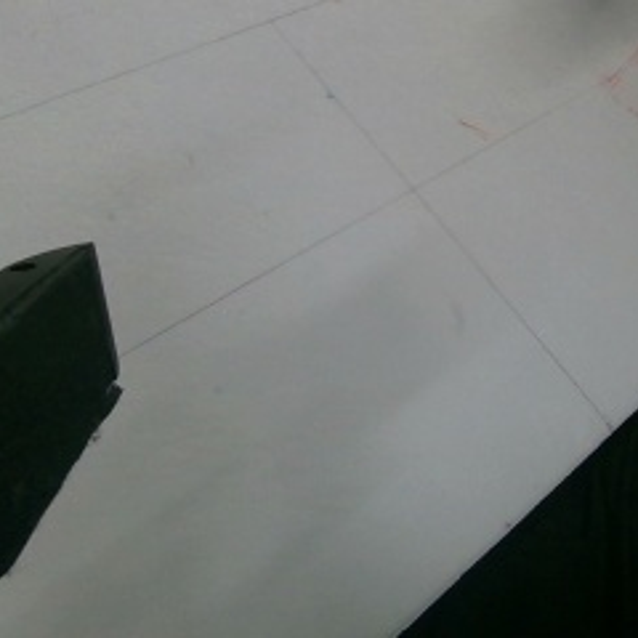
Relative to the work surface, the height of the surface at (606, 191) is 0 centimetres.
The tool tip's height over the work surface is 7 centimetres.
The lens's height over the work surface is 17 centimetres.
